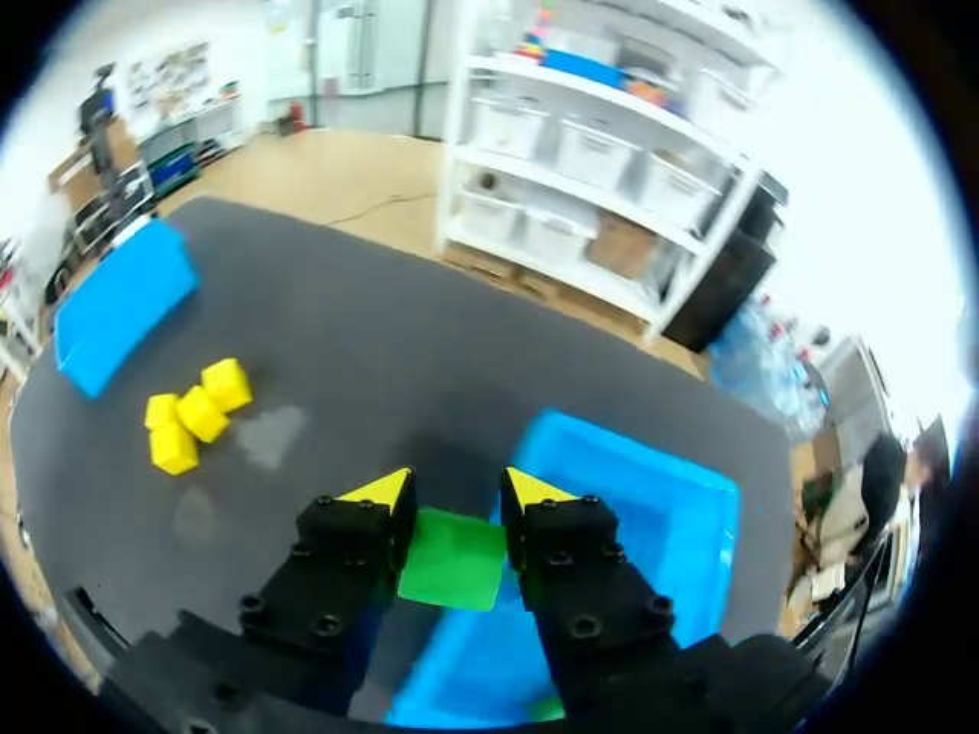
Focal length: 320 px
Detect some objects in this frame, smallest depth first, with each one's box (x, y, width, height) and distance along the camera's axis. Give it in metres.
yellow cube: [176, 385, 53, 58], 0.187 m
yellow cube: [202, 358, 50, 55], 0.208 m
white plastic basket: [639, 153, 81, 76], 0.882 m
white plastic basket: [557, 119, 82, 71], 0.928 m
white plastic basket: [471, 98, 78, 61], 0.977 m
white plastic basket: [522, 190, 78, 71], 1.187 m
cardboard box: [586, 213, 75, 65], 1.234 m
white plastic basket: [460, 190, 63, 53], 1.282 m
cardboard box: [517, 269, 43, 32], 1.439 m
cardboard box: [442, 243, 75, 38], 1.507 m

